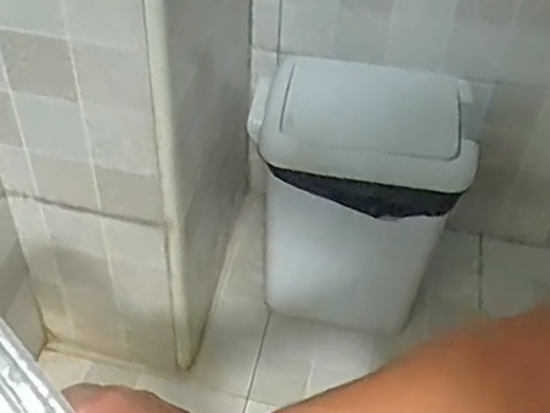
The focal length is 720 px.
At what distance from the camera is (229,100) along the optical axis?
1013 mm

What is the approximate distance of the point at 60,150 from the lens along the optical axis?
73.6cm

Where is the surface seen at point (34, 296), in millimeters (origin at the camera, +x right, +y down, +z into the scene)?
(-320, 120, 946)

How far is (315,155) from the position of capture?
2.684 feet

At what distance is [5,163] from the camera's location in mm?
774

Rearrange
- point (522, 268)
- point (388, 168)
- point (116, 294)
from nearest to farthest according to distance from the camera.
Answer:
point (388, 168)
point (116, 294)
point (522, 268)

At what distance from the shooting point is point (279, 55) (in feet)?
3.460

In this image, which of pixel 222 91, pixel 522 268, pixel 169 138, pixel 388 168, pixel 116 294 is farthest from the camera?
pixel 522 268

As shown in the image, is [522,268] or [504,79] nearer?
[504,79]

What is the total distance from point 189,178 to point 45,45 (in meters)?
0.221

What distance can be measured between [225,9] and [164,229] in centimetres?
35.6

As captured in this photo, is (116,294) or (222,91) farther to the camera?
(222,91)

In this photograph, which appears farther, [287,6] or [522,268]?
[522,268]

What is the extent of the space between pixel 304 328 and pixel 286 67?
0.380 meters

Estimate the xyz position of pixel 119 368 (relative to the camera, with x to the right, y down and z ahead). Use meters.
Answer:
(-0.223, 0.232, 1.029)

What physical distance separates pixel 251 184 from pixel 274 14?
270 mm

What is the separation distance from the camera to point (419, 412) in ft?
1.238

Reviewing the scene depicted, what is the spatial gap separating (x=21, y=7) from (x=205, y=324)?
21.13 inches

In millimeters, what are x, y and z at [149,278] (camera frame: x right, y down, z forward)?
(-151, 86, 859)

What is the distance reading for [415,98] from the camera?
2.940ft

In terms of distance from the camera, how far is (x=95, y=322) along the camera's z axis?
0.957 meters

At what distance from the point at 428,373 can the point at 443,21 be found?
75.2 centimetres

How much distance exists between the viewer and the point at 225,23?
3.238 feet
